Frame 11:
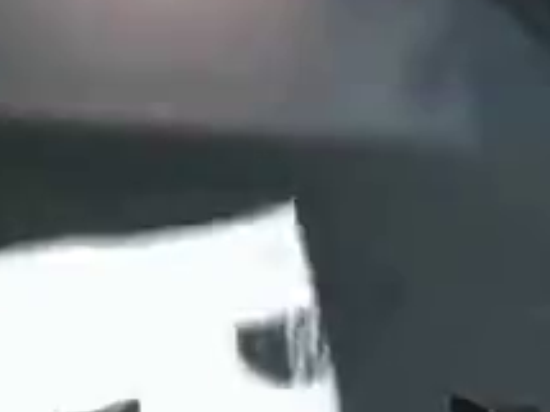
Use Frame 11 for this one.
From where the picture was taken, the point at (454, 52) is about 1944 millimetres away.
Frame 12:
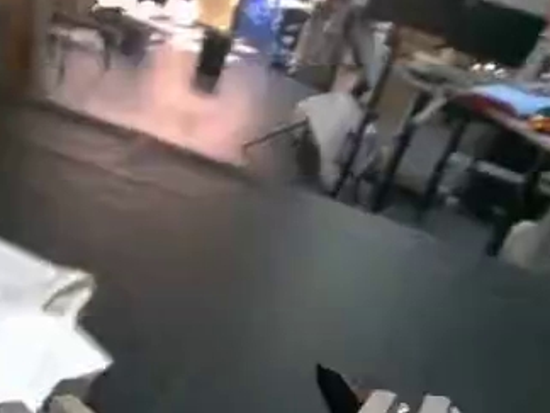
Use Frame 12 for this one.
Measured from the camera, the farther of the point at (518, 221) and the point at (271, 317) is the point at (518, 221).
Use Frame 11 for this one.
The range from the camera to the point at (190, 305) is 269 millimetres.
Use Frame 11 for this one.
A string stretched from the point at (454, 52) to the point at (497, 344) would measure 1768 millimetres.
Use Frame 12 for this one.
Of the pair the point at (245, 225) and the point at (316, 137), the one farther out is the point at (316, 137).
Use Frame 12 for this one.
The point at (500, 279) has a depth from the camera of 501 millimetres.
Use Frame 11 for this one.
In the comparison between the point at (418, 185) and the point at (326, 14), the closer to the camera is the point at (418, 185).
